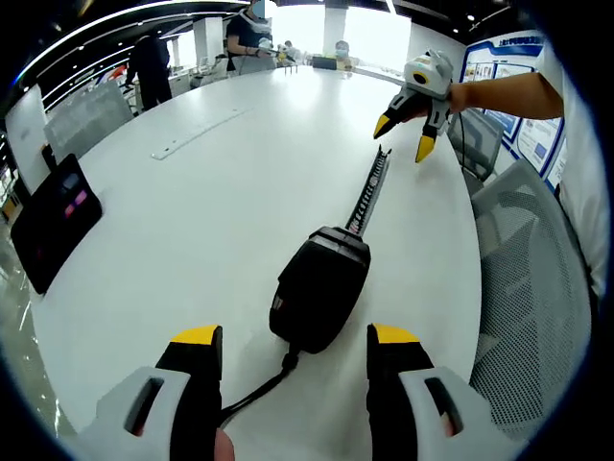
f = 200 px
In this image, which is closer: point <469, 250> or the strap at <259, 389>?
The strap at <259, 389>
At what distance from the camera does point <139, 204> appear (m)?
0.243 m
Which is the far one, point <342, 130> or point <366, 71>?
Point <366, 71>
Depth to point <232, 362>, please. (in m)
0.138 m
